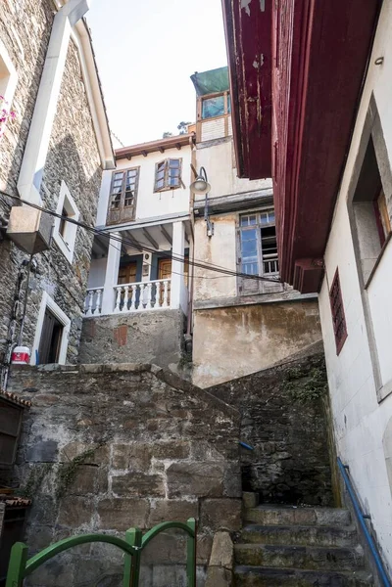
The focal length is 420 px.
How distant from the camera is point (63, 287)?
8.59m

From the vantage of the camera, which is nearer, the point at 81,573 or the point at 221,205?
the point at 81,573

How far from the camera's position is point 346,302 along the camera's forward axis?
4.24 metres

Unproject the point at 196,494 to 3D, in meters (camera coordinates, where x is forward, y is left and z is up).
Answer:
(4.38, -0.01, -2.10)

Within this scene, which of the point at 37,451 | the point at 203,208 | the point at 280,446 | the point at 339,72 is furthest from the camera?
the point at 203,208

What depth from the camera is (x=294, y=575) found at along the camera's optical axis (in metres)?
3.64

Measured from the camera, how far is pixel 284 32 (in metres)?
3.48

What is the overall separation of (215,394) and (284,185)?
15.1 feet

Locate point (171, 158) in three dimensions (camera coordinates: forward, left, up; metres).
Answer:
(12.02, 0.72, 3.89)

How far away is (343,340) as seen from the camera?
456 centimetres

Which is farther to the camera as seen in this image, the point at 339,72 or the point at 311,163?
the point at 311,163

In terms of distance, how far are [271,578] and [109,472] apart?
1.92 metres

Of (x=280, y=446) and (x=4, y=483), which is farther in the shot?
(x=280, y=446)

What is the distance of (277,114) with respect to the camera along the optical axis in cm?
448

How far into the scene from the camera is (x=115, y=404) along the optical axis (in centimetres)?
486

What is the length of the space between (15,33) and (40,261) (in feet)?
12.3

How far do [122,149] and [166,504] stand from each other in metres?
10.6

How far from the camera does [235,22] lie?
4.42 m

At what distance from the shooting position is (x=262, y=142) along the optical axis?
5918mm

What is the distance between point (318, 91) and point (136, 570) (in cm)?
349

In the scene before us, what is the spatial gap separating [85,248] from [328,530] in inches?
308

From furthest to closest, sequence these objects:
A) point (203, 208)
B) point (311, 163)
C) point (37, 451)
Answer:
1. point (203, 208)
2. point (37, 451)
3. point (311, 163)

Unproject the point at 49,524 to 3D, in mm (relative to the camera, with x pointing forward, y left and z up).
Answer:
(4379, 1530, -2421)
